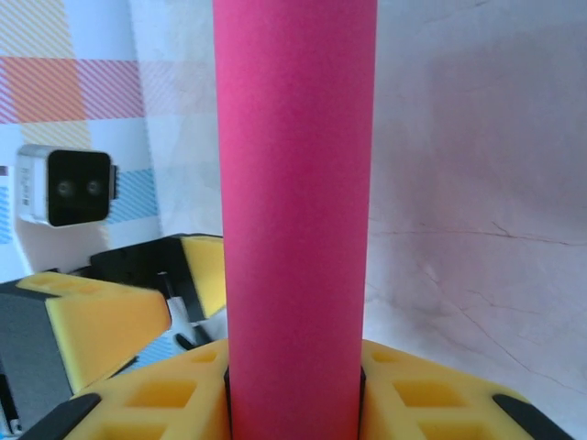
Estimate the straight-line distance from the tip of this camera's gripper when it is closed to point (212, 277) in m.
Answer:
0.16

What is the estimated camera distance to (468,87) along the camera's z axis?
0.425 feet

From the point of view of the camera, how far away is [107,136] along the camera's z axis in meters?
0.56

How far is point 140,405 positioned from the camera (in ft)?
0.22

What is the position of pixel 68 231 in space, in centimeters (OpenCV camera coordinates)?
(-13.2, 0.6, 21.3)

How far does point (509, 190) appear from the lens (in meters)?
0.12

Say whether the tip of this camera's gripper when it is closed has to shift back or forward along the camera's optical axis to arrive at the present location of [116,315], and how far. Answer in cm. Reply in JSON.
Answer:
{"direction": "forward", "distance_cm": 3.8}

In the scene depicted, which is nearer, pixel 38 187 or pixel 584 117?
pixel 584 117

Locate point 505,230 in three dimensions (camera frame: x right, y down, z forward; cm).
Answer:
(7.8, 0.3, 12.9)

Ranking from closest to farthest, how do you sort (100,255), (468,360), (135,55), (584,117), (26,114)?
(584,117) → (468,360) → (100,255) → (26,114) → (135,55)

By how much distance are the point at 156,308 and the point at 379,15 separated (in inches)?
6.04

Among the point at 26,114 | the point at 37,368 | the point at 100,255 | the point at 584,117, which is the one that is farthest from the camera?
the point at 26,114

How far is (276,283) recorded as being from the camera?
6.0cm

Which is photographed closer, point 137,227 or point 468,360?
point 468,360

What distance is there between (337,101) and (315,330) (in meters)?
0.04

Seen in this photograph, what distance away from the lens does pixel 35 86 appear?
499 millimetres

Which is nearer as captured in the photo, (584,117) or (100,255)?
(584,117)

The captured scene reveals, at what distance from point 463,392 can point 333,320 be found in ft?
0.09

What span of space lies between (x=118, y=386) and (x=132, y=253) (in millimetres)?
178

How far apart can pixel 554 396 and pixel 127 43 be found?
24.89 inches

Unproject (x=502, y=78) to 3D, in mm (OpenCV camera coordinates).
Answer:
(71, -48, 119)

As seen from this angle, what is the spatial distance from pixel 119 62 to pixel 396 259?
0.55 meters

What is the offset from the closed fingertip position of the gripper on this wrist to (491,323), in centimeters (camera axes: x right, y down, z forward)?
(7.8, 0.5, 4.8)

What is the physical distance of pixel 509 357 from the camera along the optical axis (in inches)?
5.41

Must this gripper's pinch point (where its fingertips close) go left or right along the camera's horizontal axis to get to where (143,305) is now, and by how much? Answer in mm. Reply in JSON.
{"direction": "left", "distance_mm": 56}

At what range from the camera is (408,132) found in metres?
0.15

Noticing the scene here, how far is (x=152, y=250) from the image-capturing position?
0.805 feet
